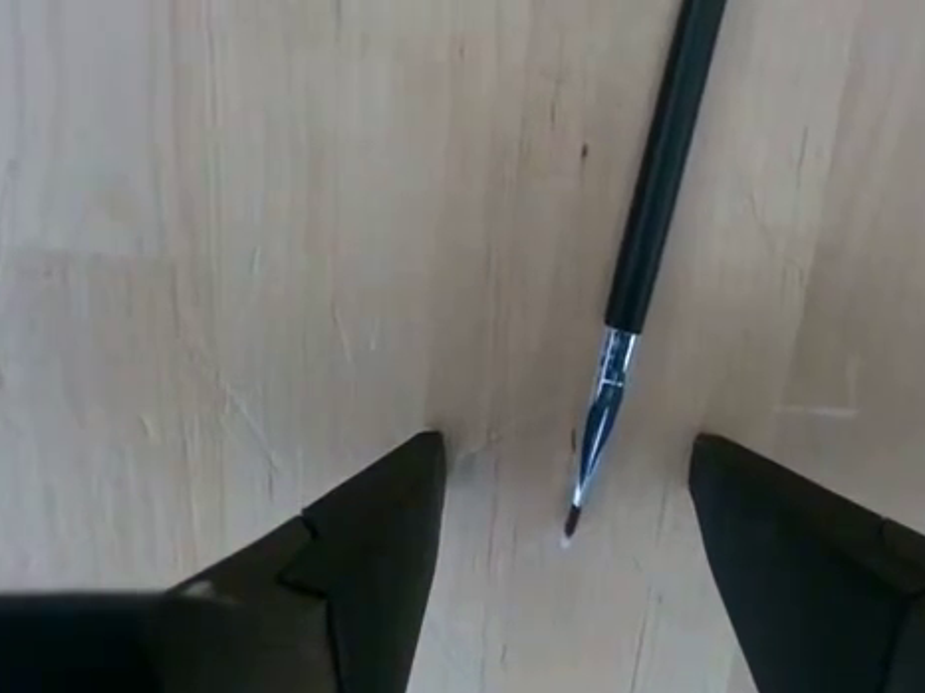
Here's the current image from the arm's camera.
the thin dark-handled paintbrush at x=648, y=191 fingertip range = 5 cm
